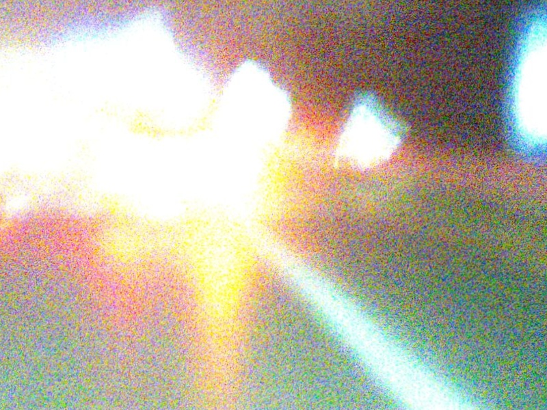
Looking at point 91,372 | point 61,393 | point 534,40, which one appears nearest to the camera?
point 61,393

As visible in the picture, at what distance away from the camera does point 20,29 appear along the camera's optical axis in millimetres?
76273

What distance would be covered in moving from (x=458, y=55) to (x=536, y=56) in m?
1.24

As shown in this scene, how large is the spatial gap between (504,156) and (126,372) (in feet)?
79.4

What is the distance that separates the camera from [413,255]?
125ft

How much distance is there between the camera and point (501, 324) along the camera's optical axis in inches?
1492

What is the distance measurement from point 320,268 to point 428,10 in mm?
14591

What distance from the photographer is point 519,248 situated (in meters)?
37.9

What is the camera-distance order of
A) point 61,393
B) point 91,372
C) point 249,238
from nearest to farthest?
1. point 61,393
2. point 91,372
3. point 249,238

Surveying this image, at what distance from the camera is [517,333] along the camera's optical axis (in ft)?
124

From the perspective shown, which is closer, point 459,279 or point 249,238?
point 249,238

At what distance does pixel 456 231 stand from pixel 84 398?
84.8ft

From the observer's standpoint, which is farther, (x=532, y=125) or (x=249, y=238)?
(x=532, y=125)

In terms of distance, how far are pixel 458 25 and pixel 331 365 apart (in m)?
23.4

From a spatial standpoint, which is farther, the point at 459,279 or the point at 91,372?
the point at 459,279

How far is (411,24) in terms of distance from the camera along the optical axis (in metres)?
38.0

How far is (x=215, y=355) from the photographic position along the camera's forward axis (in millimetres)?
14821

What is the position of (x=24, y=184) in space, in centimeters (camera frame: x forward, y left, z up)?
(5619, 600, 49)

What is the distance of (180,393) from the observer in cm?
1301

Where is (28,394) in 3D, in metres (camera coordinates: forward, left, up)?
(12.77, 1.34, -1.03)

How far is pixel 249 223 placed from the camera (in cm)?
3062

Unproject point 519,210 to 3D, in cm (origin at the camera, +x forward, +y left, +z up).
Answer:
(3790, -394, -8)

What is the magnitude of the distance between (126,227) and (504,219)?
9434mm
